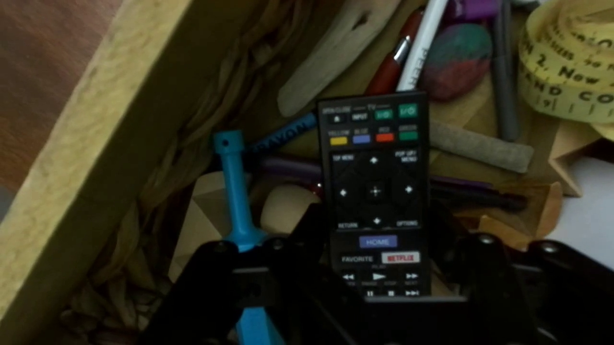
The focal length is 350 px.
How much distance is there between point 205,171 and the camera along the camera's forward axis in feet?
0.58

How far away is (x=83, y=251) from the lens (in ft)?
0.37

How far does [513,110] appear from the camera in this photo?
17.6 centimetres

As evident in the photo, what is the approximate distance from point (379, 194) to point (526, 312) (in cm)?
7.3

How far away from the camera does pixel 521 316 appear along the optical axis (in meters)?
0.08

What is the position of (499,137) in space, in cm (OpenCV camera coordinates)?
(10.0, -2.0, 18.5)

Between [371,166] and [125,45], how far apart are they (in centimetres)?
9.9

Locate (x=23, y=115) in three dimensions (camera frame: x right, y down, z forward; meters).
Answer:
(-0.159, -0.033, 0.196)

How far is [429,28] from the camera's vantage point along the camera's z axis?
0.541ft

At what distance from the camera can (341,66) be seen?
0.17m

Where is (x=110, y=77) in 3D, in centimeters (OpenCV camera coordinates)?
(-4.2, -2.0, 7.4)

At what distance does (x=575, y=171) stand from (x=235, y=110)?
6.89 inches

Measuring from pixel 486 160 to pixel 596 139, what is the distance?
48 millimetres

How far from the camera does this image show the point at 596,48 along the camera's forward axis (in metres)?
0.14

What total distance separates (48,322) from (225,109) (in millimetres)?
102

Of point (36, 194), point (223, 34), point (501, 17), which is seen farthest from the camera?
point (501, 17)

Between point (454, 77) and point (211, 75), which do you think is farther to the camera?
point (454, 77)

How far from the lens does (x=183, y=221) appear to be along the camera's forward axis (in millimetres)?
193

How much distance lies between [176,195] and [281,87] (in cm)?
7.9

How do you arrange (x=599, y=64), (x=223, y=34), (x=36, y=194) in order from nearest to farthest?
(x=36, y=194), (x=223, y=34), (x=599, y=64)

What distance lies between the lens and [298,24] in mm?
159

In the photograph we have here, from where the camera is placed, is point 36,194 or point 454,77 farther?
point 454,77

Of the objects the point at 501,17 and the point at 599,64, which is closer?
the point at 599,64
